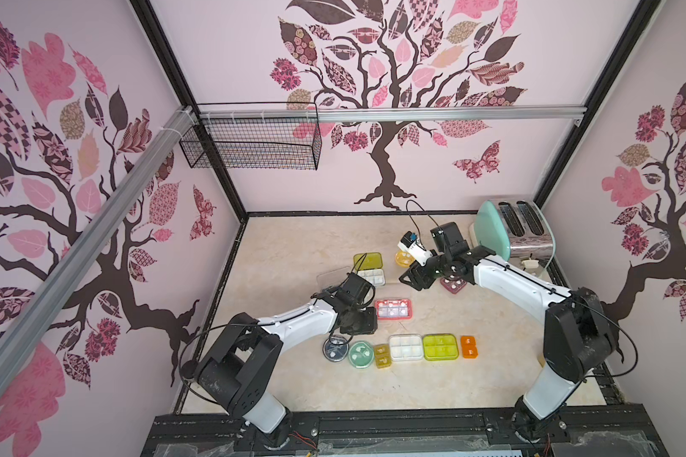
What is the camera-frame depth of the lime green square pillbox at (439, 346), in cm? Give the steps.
Edge pixels: (421, 346), (457, 346)
Actual size ≈ 10.2 cm
Size in the image = 457 − 421 = 36 px
Focal length ≈ 310 px
Distance = focal length × actual size ÷ size in the image = 310 × 10.2 ÷ 36 = 87.8 cm
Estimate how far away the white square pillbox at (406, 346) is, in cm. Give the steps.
Edge pixels: (390, 346), (423, 346)
Actual size ≈ 9.6 cm
Size in the image = 423 − 390 = 33 px
Distance = focal length × actual size ÷ size in the image = 310 × 9.6 ÷ 33 = 90.2 cm
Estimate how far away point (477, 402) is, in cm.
80.3
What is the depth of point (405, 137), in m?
1.046
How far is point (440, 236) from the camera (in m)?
0.731
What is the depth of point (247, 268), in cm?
108.0
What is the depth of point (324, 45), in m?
0.813
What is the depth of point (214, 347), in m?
0.468
